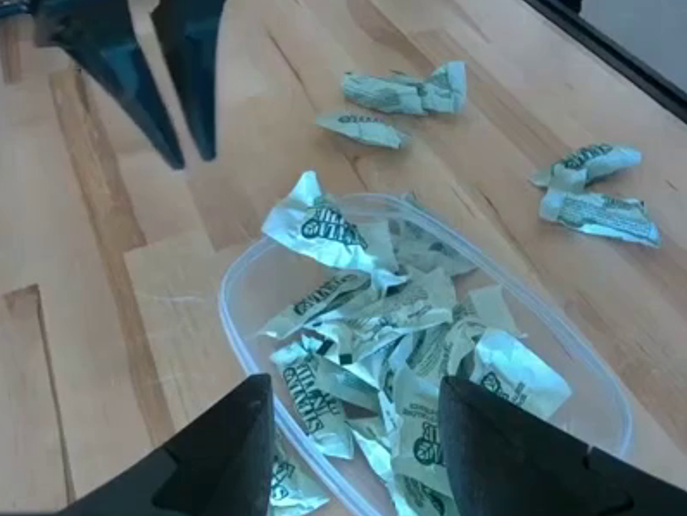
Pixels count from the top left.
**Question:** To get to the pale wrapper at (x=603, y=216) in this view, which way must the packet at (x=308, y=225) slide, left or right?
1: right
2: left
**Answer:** 1

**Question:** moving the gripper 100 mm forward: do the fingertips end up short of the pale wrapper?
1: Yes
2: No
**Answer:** 1

